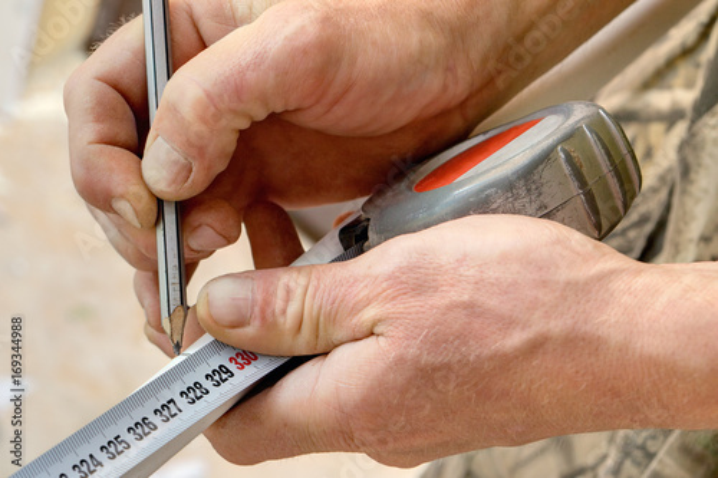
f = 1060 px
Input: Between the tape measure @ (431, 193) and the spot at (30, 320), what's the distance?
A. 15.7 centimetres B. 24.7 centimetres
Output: A
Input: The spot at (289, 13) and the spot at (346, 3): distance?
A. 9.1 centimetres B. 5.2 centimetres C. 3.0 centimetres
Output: C
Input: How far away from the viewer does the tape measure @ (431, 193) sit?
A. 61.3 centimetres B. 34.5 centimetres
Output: B
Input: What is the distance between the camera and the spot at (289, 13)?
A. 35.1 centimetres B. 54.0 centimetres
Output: A
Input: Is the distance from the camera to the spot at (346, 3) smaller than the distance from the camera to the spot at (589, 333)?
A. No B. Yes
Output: A
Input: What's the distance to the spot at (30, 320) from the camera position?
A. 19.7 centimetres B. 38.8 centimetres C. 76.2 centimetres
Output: B
